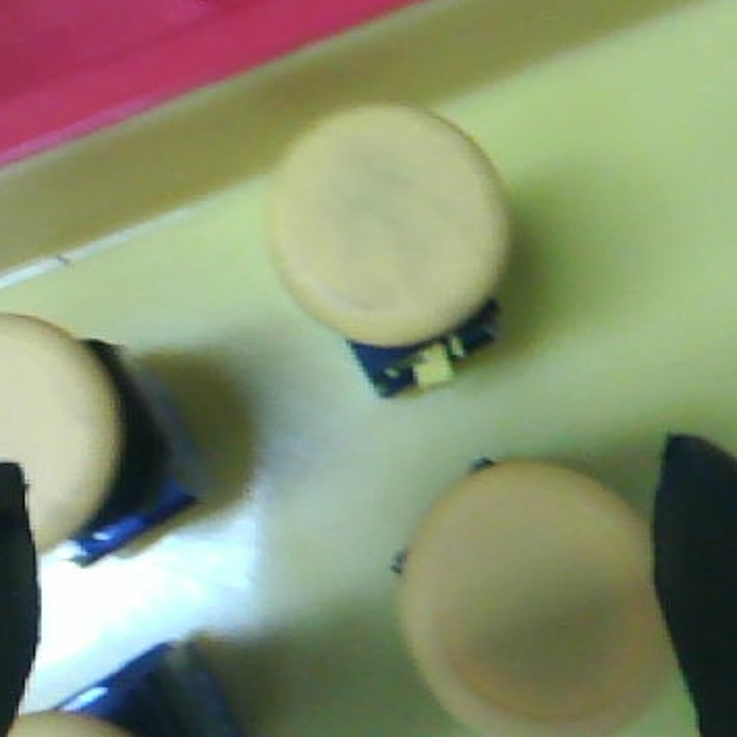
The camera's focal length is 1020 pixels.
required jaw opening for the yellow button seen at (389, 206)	3.7 centimeters
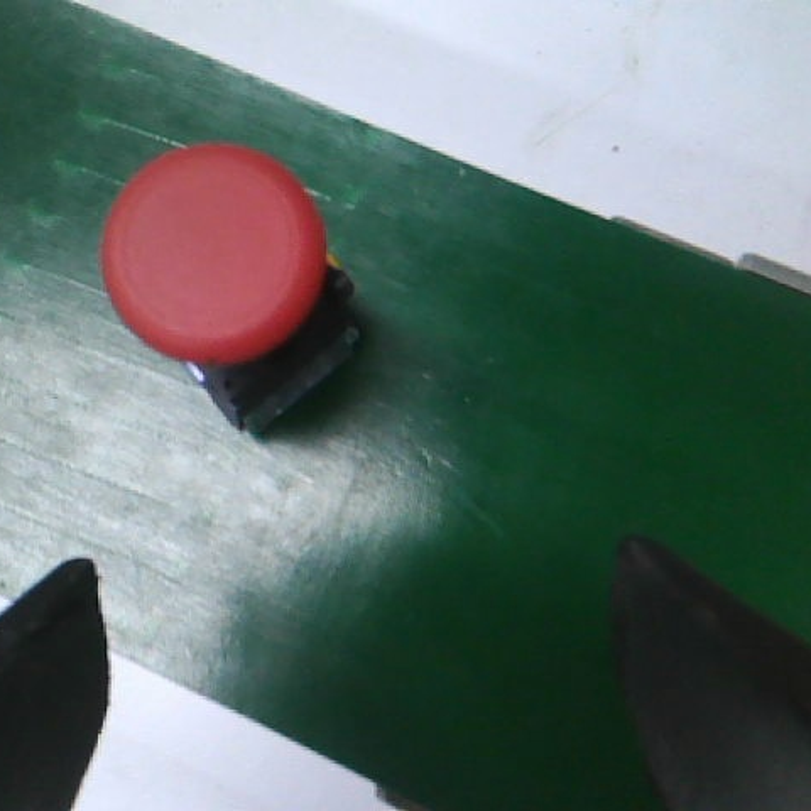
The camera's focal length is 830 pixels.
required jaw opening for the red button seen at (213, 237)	3.7 centimeters
